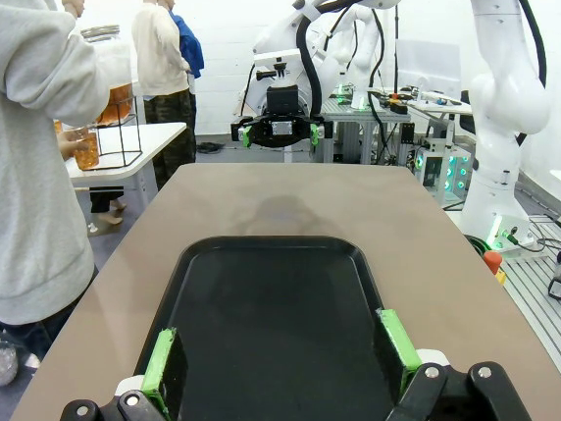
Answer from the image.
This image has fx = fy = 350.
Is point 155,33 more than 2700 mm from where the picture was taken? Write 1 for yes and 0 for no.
0
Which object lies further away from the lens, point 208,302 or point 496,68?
point 496,68
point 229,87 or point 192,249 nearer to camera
point 192,249
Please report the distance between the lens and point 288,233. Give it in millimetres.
565
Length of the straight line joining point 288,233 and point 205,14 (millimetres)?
3403
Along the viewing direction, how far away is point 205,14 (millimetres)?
3176
